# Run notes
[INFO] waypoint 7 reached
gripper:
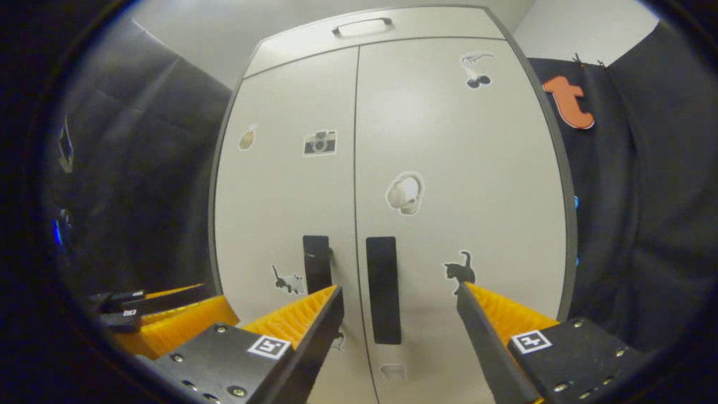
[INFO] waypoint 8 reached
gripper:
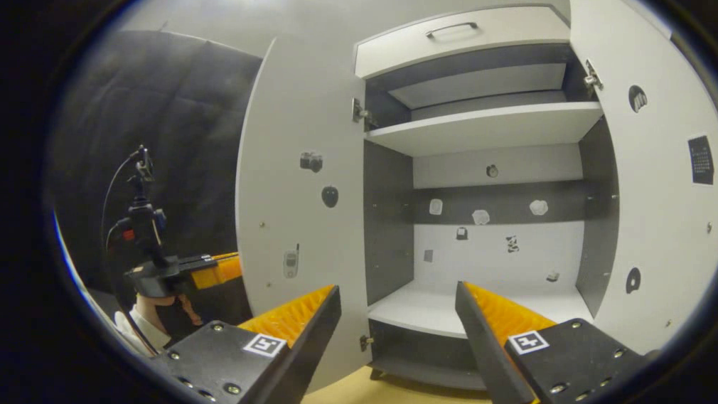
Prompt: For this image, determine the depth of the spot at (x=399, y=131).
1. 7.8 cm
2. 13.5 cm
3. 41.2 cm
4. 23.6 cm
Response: 3. 41.2 cm

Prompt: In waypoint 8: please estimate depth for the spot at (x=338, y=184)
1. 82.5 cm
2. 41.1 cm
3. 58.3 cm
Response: 2. 41.1 cm

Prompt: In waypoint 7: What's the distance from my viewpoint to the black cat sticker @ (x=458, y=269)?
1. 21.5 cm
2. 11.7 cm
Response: 1. 21.5 cm

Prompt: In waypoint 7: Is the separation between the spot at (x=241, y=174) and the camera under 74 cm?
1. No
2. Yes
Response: 2. Yes

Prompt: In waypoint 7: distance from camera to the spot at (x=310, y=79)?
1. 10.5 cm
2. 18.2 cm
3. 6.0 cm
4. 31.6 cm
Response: 4. 31.6 cm

